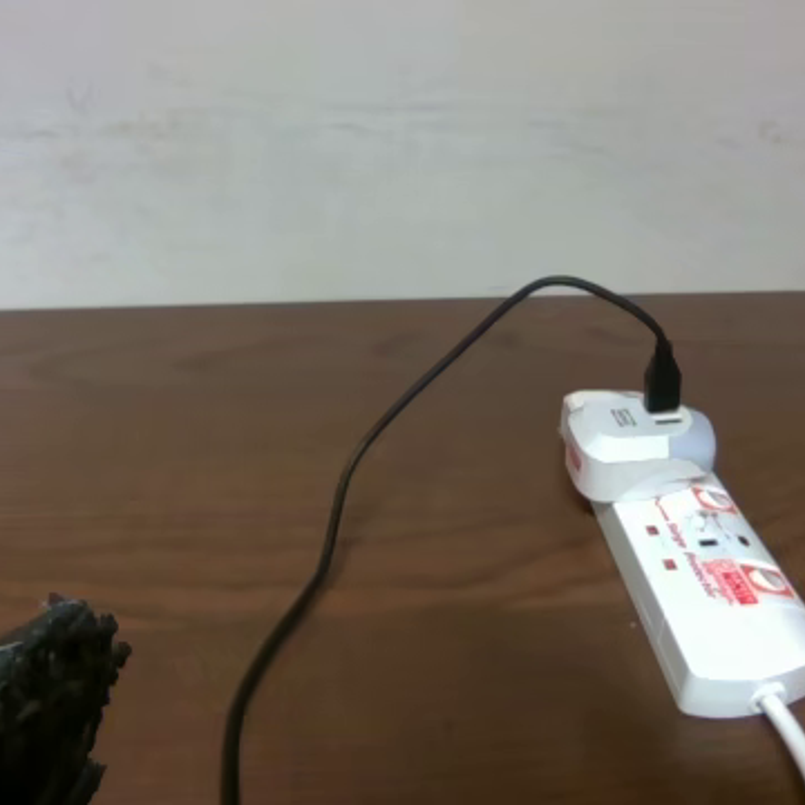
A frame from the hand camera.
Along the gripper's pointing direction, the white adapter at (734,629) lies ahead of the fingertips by 147 millimeters.
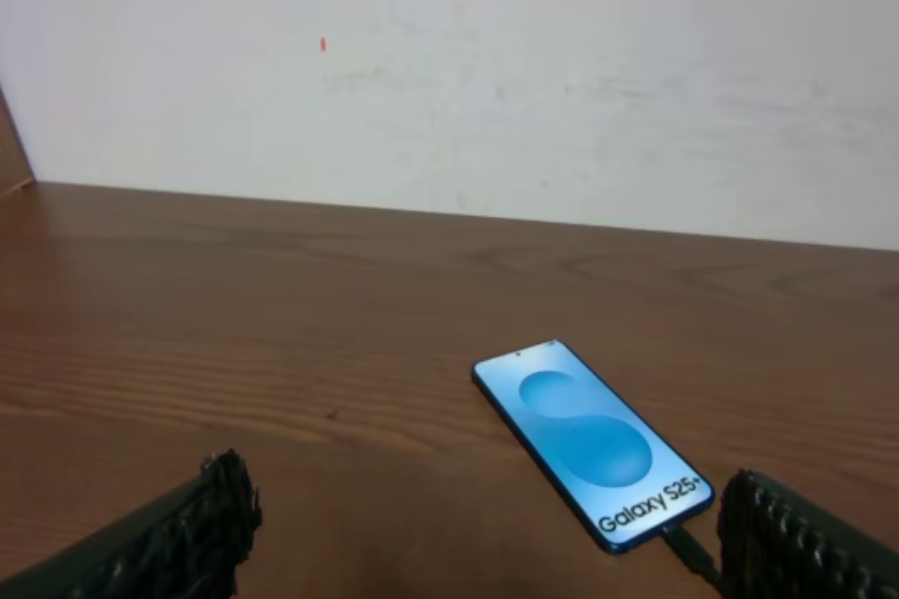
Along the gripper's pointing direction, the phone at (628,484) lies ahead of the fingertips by 155 millimeters.
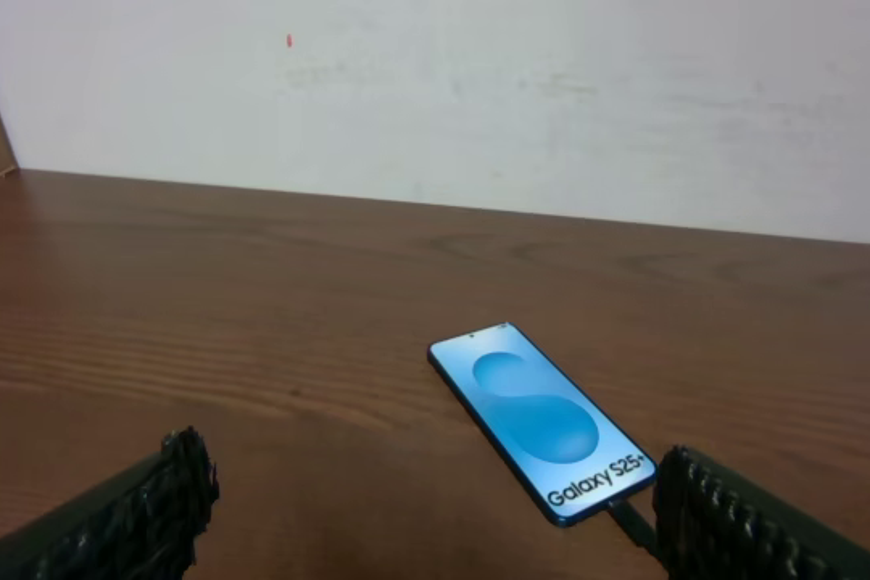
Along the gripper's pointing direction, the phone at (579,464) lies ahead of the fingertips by 152 millimeters.
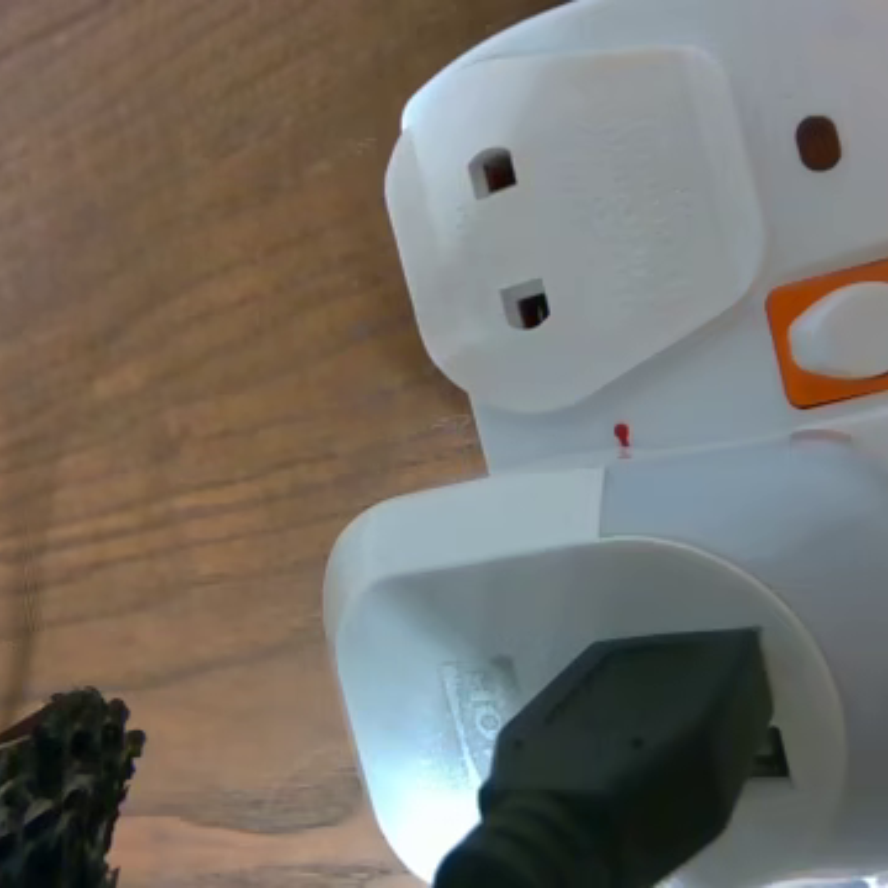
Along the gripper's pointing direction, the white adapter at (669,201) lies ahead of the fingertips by 32 millimeters.
